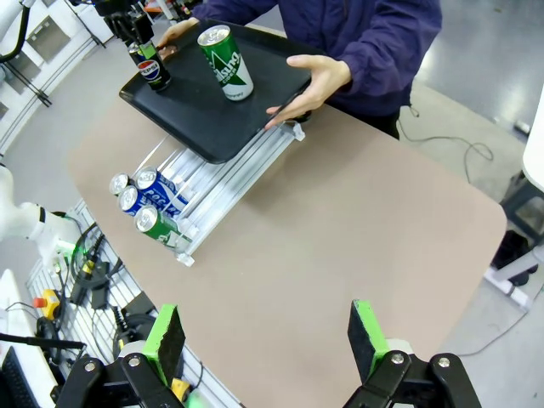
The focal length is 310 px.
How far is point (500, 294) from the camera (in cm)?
117.0
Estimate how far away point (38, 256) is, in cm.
201.5
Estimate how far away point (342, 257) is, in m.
0.548
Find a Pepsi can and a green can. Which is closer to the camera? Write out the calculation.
Pepsi can: at (161, 190), depth ~ 58.6 cm
Green can: at (155, 224), depth ~ 52.1 cm
Comparison: 52.1 < 58.6
Closer to the camera: green can
